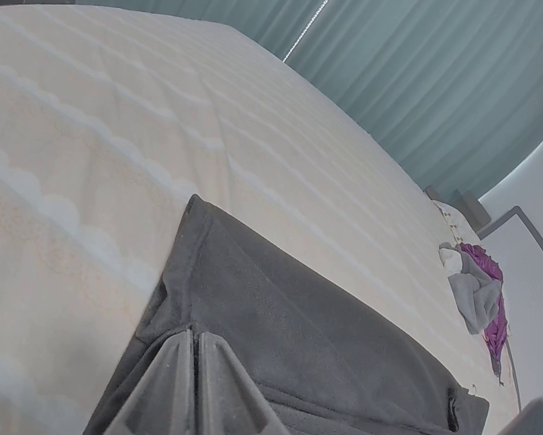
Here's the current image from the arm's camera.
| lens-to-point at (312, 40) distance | 129.1 centimetres. |
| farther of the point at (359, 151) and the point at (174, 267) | The point at (359, 151). |
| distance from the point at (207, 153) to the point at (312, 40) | 147.2 centimetres. |
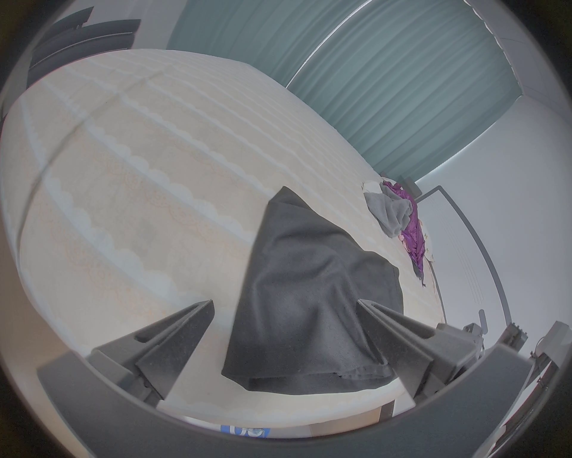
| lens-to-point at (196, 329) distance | 6.7 centimetres. |
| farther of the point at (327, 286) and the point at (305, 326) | The point at (327, 286). |
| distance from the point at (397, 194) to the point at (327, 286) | 58.9 centimetres. |
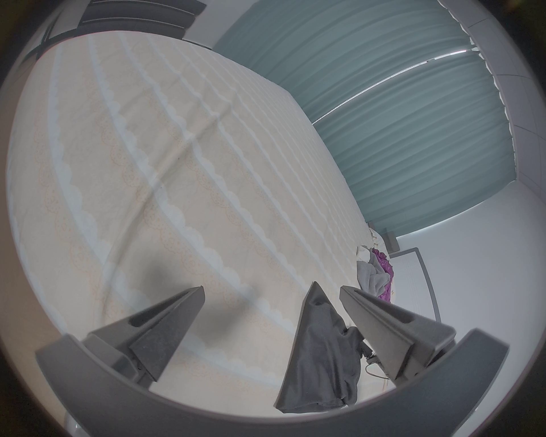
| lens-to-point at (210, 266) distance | 14.0 centimetres. |
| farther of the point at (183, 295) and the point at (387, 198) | The point at (387, 198). |
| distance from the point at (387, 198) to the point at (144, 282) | 195.1 centimetres. |
